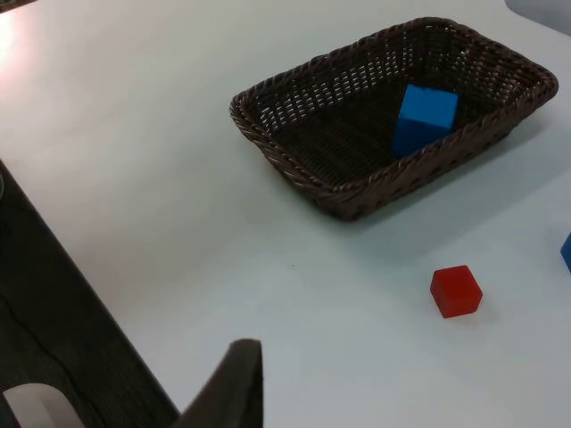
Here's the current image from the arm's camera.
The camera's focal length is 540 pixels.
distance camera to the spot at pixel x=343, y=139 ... 23.0 in
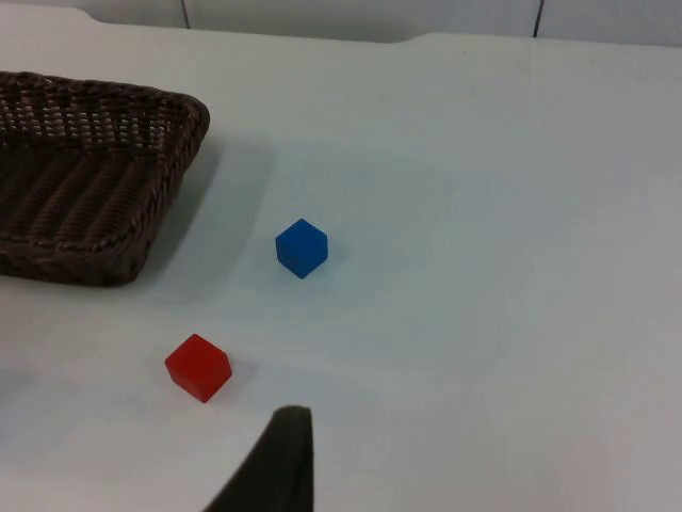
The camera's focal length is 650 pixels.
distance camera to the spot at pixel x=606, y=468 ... 15.9 in
